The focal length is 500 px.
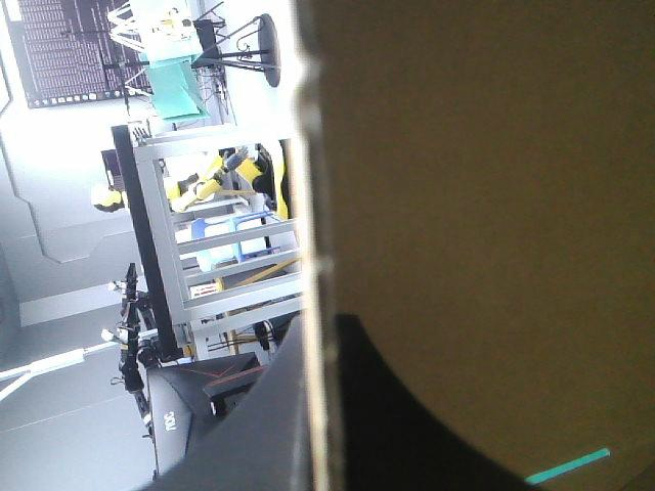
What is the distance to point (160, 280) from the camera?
5.856 ft

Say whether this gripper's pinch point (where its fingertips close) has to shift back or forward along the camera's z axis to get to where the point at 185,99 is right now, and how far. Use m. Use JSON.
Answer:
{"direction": "forward", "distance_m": 3.589}

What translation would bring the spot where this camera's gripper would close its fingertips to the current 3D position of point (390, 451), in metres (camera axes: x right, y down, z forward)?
(0.007, -0.001, -0.054)

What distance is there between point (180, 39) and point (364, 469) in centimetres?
391.5

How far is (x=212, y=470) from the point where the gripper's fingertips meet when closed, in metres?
0.060

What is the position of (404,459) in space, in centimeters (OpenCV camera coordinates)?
(1.0, 3.0, 6.4)

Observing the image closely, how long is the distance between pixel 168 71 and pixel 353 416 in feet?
12.774

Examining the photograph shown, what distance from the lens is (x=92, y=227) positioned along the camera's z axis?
4635 millimetres

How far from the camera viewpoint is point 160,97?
369.2 centimetres

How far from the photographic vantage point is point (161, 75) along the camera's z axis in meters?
3.646

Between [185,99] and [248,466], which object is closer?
[248,466]

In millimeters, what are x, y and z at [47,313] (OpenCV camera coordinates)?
(-2517, 854, 4670)

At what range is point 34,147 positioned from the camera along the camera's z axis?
4.419 meters

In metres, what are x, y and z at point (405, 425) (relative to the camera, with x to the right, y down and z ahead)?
(0.012, 0.030, 0.073)

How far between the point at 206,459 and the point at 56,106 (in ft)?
16.432

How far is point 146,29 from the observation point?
3.543 m

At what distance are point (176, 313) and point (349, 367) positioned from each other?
1.837 m

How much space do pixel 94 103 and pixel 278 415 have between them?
4.947 m

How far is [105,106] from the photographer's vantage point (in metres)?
4.502

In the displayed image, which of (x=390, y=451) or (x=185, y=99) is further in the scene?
(x=185, y=99)

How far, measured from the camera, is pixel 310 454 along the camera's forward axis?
0.220 feet

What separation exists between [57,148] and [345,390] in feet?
16.400

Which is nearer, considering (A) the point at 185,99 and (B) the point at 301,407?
(B) the point at 301,407

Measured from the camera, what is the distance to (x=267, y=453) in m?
0.066
